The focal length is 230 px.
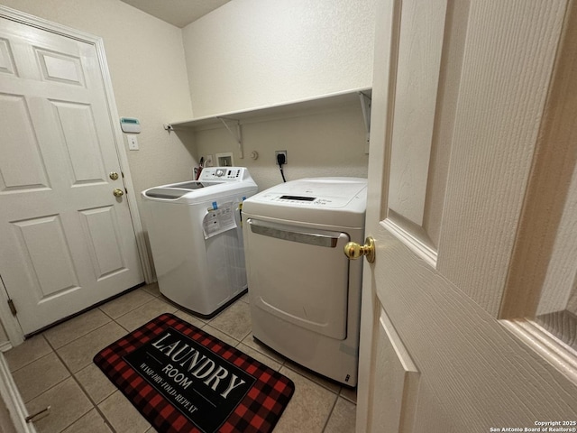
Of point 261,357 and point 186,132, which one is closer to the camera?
point 261,357

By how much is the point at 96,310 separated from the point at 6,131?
1374 mm

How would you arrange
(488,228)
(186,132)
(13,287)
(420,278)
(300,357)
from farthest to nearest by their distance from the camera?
(186,132), (13,287), (300,357), (420,278), (488,228)

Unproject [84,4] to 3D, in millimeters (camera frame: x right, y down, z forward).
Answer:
(-1454, -1511, 1617)

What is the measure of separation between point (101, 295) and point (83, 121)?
4.52ft

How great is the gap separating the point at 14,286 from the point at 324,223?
2059 mm

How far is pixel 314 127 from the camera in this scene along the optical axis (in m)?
1.70

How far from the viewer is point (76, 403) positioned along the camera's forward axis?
1150 mm

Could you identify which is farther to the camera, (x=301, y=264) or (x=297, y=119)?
(x=297, y=119)

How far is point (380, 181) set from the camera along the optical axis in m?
0.53

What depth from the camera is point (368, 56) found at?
4.57ft

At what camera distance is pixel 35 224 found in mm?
1540

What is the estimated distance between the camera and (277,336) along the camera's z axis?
1.32 m

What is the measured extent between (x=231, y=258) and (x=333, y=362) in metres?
1.01

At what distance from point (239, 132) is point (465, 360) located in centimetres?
212

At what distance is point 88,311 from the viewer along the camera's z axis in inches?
72.0

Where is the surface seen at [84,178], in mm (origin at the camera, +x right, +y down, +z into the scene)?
(-1547, -290, 1721)

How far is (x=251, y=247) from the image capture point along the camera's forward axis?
1260 millimetres

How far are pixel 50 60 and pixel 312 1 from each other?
1.79 m

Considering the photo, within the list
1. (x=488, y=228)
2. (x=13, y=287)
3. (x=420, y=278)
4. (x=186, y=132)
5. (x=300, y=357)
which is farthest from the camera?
(x=186, y=132)

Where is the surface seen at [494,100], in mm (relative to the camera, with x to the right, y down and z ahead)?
(196, -110, 216)

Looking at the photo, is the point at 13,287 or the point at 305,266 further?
the point at 13,287

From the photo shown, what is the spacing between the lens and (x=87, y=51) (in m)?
1.66
